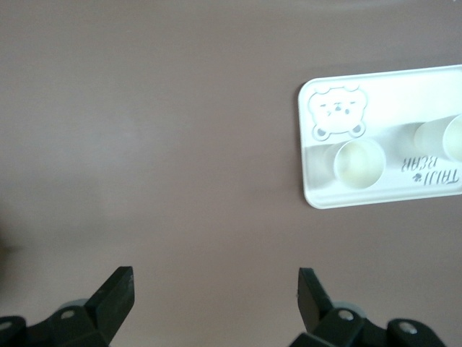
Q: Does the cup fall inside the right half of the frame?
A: yes
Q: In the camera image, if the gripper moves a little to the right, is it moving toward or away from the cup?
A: toward
